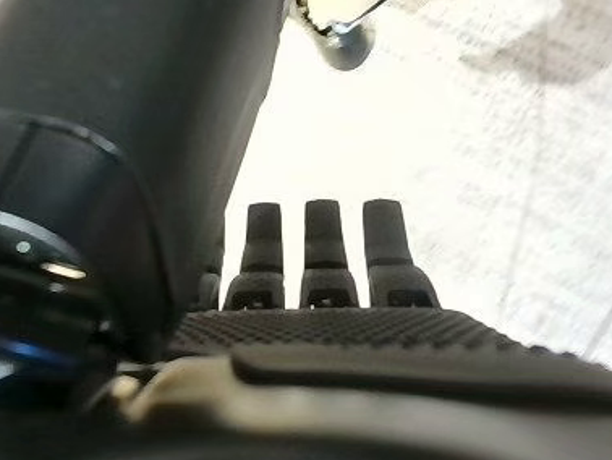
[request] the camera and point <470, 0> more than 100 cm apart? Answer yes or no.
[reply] no
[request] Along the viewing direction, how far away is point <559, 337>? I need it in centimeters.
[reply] Point <559, 337> sits about 63.0 cm away.
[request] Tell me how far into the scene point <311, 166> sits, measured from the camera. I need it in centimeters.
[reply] Somewhere near 62.2 cm.
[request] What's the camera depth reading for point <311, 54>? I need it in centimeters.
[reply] About 60.6 cm from the camera.
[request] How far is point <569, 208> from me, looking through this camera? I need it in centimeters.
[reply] Depth: 61.4 cm.
